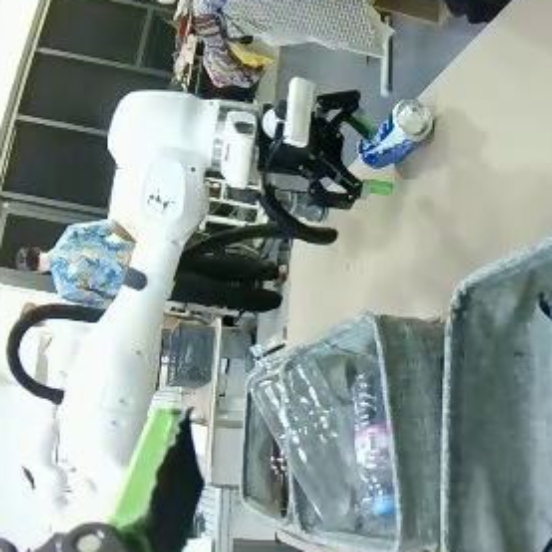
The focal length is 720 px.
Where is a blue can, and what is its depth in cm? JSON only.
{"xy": [407, 124], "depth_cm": 83.4}
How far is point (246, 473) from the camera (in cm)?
113.1
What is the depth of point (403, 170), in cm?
90.5
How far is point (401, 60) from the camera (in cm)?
339.8
